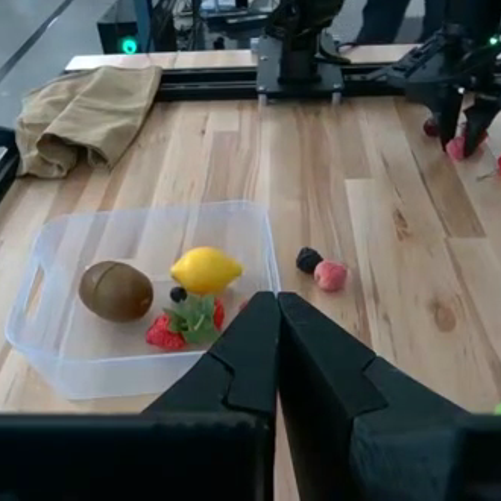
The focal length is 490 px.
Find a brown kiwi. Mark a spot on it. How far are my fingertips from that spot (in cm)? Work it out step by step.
Where the fingertips would meet: at (284, 318), depth ≈ 11.0 cm
Brown kiwi: at (116, 289), depth ≈ 41.7 cm
Forward = object depth - fingertip depth = 41.7 - 11.0 = 30.7 cm
Right of the fingertips ≈ -11.4 cm
Down from the fingertips ≈ 2.9 cm
Straight-line distance = √(forward² + right² + down²) = √(30.7² + (-11.4)² + 2.9²) = 32.9 cm
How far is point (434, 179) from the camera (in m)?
0.59
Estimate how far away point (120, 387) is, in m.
0.37
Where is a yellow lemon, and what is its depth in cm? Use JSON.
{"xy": [207, 272], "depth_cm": 42.8}
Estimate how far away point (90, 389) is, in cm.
36.8
